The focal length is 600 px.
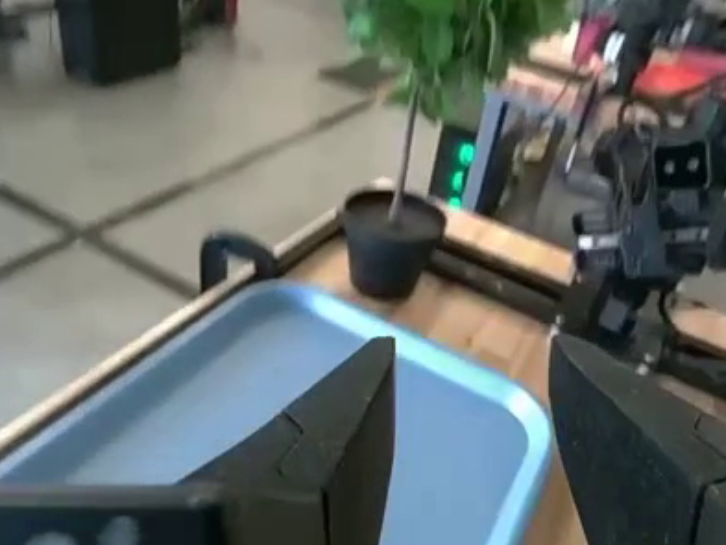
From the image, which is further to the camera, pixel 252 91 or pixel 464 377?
pixel 252 91

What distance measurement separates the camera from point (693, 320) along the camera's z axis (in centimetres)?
75.1

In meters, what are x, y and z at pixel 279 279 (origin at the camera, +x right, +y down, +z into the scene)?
(-0.096, 0.008, 0.722)

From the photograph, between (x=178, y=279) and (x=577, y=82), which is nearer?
(x=577, y=82)

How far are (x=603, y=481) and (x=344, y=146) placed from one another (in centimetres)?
312.2

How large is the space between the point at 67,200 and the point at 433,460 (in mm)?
2218

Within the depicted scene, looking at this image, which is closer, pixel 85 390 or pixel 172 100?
pixel 85 390

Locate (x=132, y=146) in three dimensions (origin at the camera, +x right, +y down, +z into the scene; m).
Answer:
(-1.028, -0.567, 2.795)

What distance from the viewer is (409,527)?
0.48 m

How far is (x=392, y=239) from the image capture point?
2.127 feet

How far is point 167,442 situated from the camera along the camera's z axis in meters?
0.52

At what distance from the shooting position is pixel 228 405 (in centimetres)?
55.7

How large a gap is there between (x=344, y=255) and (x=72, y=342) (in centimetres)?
127.7

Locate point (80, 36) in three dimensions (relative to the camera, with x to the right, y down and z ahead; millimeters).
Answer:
(-1439, -1217, 3194)

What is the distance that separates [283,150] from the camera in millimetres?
2980

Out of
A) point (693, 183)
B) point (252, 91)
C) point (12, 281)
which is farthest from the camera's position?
point (252, 91)

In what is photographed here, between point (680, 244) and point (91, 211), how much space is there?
2.27 meters

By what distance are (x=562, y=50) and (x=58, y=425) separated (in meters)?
1.90

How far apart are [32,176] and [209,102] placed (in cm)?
113.4

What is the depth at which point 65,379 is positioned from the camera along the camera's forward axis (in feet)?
5.41

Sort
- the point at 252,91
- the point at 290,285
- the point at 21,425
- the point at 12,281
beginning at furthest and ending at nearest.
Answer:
the point at 252,91 → the point at 12,281 → the point at 290,285 → the point at 21,425

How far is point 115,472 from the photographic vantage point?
19.36 inches

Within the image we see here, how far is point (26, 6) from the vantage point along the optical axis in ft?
11.27
